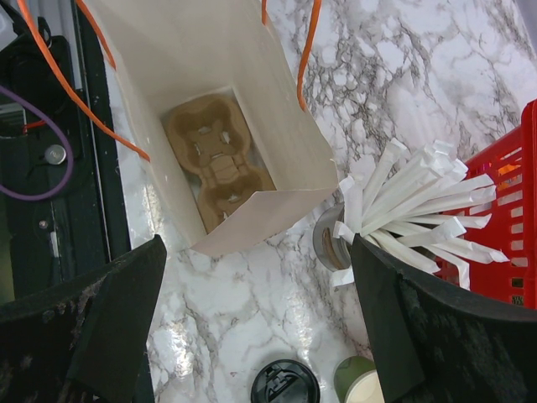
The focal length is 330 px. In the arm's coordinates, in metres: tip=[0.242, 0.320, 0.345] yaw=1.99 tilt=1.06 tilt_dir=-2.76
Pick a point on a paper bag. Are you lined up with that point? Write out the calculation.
Paper bag: at (179, 50)
Going straight down, the gripper lands at: (249, 259)
Gap right in the image: about -0.074 m
Gap up in the image: about 0.210 m
Image right, in the arm's axes = (cos(yaw), sin(yaw)) = (cos(1.99), sin(1.99)) = (-0.407, 0.913)
Image up, in the arm's axes = (-sin(yaw), cos(yaw)) = (-0.913, -0.407)
Move = gap right * image right + gap up * image up = -0.074 * (-0.407, 0.913) + 0.210 * (-0.913, -0.407) = (-0.162, -0.153) m
Target = tip + move = (0.242, 0.320) + (-0.162, -0.153) = (0.080, 0.167) m
Length of the move = sqrt((-0.162)^2 + (-0.153)^2) = 0.223 m
Lined up (within 0.02 m)? 0.223 >= 0.02, so no
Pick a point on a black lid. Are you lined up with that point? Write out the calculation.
Black lid: at (286, 381)
Going straight down, the gripper lands at: (249, 259)
Gap right in the image: about 0.050 m
Gap up in the image: about -0.165 m
Image right, in the arm's axes = (cos(yaw), sin(yaw)) = (cos(1.99), sin(1.99)) = (-0.407, 0.913)
Image up, in the arm's axes = (-sin(yaw), cos(yaw)) = (-0.913, -0.407)
Move = gap right * image right + gap up * image up = 0.050 * (-0.407, 0.913) + (-0.165) * (-0.913, -0.407) = (0.130, 0.113) m
Target = tip + move = (0.242, 0.320) + (0.130, 0.113) = (0.372, 0.433) m
Length of the move = sqrt(0.130^2 + 0.113^2) = 0.172 m
Lined up (within 0.02 m)? 0.172 >= 0.02, so no
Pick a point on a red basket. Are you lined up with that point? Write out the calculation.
Red basket: at (508, 159)
Going straight down, the gripper lands at: (249, 259)
Gap right in the image: about 0.253 m
Gap up in the image: about 0.091 m
Image right, in the arm's axes = (cos(yaw), sin(yaw)) = (cos(1.99), sin(1.99)) = (-0.407, 0.913)
Image up, in the arm's axes = (-sin(yaw), cos(yaw)) = (-0.913, -0.407)
Move = gap right * image right + gap up * image up = 0.253 * (-0.407, 0.913) + 0.091 * (-0.913, -0.407) = (-0.186, 0.194) m
Target = tip + move = (0.242, 0.320) + (-0.186, 0.194) = (0.056, 0.514) m
Length of the move = sqrt((-0.186)^2 + 0.194^2) = 0.269 m
Lined up (within 0.02 m)? 0.269 >= 0.02, so no
